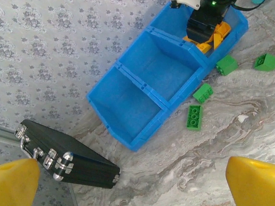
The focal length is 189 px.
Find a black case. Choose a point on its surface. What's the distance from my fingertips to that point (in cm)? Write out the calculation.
Where the fingertips would meet: pixel (131, 168), depth: about 9.3 cm
Black case: pixel (66, 161), depth: about 40.0 cm
Ahead = object depth - fingertip depth = 40.0 - 9.3 = 30.7 cm
Right of the fingertips: about -13.5 cm
Down from the fingertips: about 10.3 cm
Straight-line distance = sqrt(ahead^2 + right^2 + down^2) = sqrt(30.7^2 + (-13.5)^2 + 10.3^2) = 35.1 cm
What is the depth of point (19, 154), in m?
0.652
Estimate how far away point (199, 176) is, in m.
0.435
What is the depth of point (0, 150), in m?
0.604
